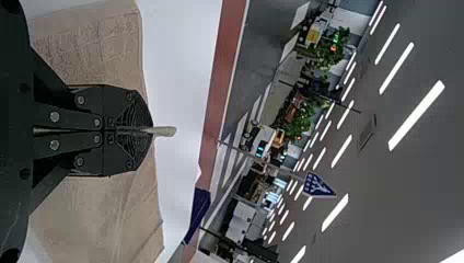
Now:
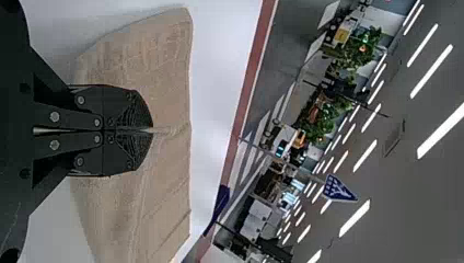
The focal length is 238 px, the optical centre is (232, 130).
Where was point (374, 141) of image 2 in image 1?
[349, 137]
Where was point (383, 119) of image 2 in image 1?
[356, 115]
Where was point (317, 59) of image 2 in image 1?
[292, 60]
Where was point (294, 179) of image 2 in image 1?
[276, 178]
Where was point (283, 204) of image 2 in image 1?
[267, 203]
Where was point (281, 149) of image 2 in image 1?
[261, 149]
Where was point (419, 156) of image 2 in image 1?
[391, 148]
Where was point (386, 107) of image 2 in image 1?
[359, 103]
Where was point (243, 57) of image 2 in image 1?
[207, 56]
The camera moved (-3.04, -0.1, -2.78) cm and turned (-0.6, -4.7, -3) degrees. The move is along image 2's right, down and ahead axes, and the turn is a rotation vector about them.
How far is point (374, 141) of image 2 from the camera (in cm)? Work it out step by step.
Same point in image 1: (349, 137)
Lens distortion: small
Without the rotation = (349, 137) rotated by (0.6, 4.7, 3) degrees = (374, 142)
Parallax in y = 142 - 141 = 1 px, too small to triangulate
Depth ≈ 655.6 cm
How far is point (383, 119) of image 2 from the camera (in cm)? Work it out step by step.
Same point in image 1: (356, 115)
Lens distortion: small
Without the rotation = (356, 115) rotated by (0.6, 4.7, 3) degrees = (383, 119)
Parallax in x = 383 - 383 = 0 px, too small to triangulate
Depth ≈ 677.6 cm
